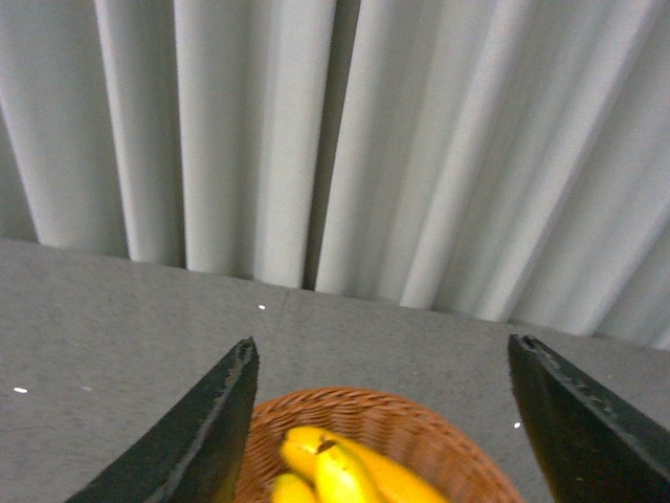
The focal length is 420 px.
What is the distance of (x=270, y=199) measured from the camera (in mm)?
503

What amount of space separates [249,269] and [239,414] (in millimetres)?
501

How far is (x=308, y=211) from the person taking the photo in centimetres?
49.3

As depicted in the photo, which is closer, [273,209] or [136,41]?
[136,41]

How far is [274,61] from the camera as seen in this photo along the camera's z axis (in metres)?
0.430

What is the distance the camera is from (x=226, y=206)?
0.517 m

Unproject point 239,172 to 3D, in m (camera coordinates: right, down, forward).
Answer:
(-0.116, -0.102, 0.504)

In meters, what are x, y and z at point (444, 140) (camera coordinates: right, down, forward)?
(0.118, -0.126, 0.452)

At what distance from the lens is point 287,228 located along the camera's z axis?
0.510 m

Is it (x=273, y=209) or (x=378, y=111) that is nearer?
(x=378, y=111)

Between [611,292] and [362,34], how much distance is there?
434mm

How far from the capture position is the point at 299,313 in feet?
1.684

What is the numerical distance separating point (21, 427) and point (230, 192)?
1.006 feet

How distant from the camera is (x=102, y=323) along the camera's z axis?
17.81 inches

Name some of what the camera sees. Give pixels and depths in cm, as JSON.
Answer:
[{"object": "banana basket", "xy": [419, 414], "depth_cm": 33.1}]

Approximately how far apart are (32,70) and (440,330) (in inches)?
21.14

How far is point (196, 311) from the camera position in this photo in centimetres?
49.0

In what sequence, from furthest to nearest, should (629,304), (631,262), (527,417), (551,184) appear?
1. (629,304)
2. (631,262)
3. (551,184)
4. (527,417)
